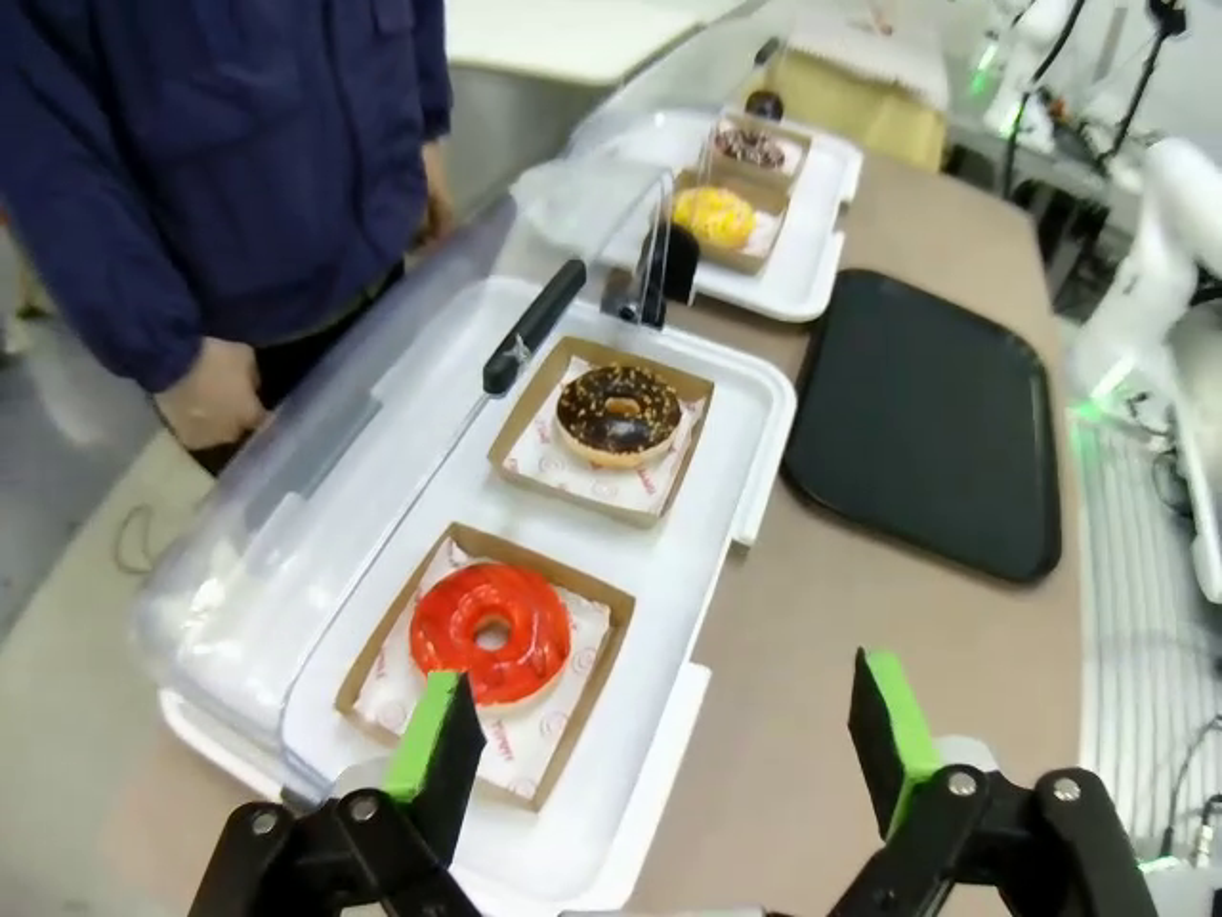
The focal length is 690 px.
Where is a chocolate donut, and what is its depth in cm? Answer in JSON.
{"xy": [617, 411], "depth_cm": 51.8}
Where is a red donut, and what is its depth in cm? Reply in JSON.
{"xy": [482, 597], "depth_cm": 39.9}
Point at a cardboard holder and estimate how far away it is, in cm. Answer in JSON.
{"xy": [482, 545], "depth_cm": 43.9}
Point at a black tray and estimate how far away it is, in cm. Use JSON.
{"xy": [923, 438], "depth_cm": 57.6}
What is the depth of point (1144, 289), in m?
0.733
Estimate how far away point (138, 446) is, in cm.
141.5
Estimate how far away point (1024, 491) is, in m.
0.552
